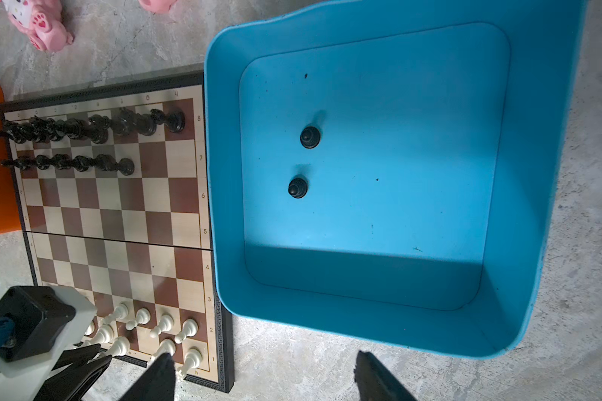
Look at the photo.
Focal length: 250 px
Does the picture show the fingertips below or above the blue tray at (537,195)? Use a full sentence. In the picture, the fingertips are below the blue tray at (537,195).
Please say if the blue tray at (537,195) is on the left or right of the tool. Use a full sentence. With respect to the fingers, the blue tray is located on the right.
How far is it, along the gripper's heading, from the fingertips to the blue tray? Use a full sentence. The forward offset of the blue tray from the gripper's fingertips along the gripper's axis is 5.6 centimeters.
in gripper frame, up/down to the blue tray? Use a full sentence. Relative to where the jaws point in the wrist view, the blue tray is 4.1 centimeters up.
